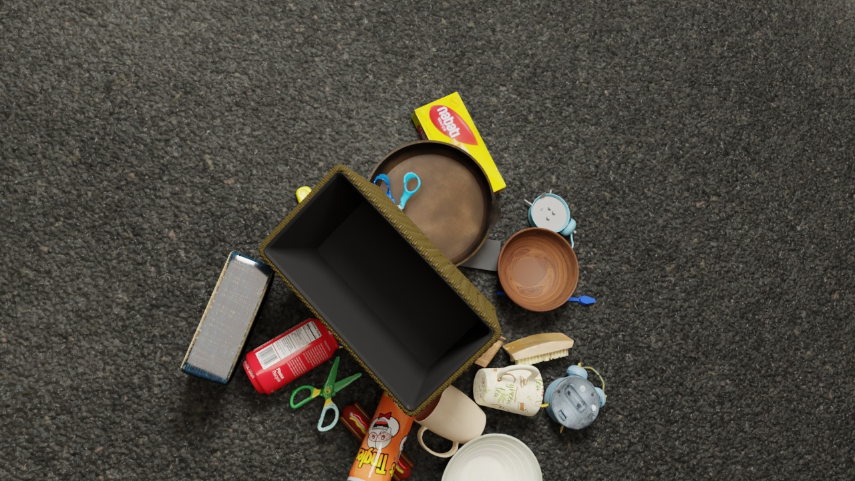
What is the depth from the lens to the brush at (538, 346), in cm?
108.1
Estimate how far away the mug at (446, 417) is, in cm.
101.0
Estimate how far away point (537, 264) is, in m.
1.058
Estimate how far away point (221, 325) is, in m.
0.911
